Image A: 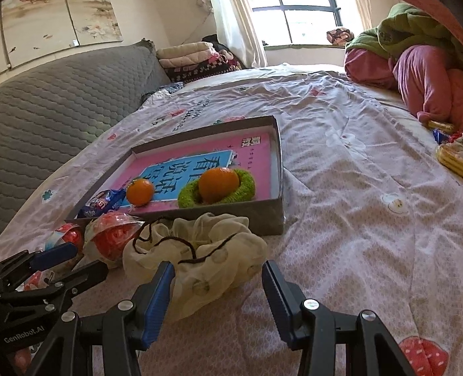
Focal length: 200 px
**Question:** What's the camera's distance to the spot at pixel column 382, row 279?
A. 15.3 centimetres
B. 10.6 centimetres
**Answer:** B. 10.6 centimetres

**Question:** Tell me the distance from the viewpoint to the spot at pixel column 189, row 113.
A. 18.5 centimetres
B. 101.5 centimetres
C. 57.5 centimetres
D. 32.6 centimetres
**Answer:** C. 57.5 centimetres

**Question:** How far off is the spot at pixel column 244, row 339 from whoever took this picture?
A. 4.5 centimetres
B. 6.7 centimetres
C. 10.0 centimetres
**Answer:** C. 10.0 centimetres

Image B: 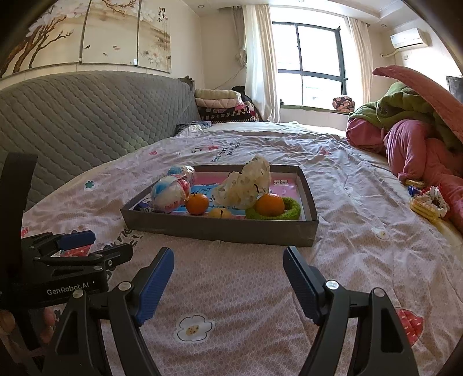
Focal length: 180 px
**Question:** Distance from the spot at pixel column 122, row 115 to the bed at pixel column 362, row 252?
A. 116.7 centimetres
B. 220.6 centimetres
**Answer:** A. 116.7 centimetres

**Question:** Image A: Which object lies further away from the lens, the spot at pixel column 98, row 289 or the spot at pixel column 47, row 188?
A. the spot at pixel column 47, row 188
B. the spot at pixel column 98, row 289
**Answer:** A. the spot at pixel column 47, row 188

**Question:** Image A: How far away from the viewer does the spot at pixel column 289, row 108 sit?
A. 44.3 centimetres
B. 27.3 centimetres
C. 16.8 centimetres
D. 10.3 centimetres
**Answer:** A. 44.3 centimetres

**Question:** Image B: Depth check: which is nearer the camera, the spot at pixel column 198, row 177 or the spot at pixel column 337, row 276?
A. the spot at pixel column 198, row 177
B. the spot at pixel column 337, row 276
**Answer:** B. the spot at pixel column 337, row 276

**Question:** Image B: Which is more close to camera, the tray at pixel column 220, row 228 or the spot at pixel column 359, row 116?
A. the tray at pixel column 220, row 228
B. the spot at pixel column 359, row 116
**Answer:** A. the tray at pixel column 220, row 228

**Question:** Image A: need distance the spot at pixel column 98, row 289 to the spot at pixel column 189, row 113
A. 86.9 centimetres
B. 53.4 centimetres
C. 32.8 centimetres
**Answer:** B. 53.4 centimetres

